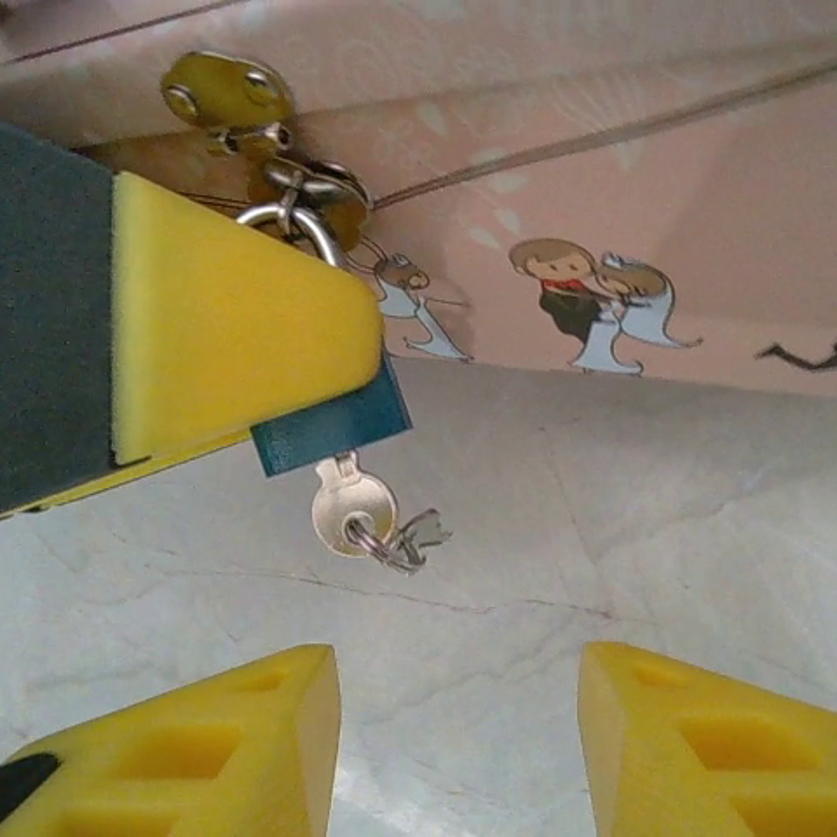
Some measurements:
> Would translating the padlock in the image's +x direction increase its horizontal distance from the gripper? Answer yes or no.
No.
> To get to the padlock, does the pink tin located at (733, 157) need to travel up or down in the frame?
Down.
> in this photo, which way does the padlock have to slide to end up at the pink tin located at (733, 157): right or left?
Right.
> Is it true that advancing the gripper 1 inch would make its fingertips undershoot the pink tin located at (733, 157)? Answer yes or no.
No.
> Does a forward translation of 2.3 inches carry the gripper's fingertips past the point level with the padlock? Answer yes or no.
Yes.
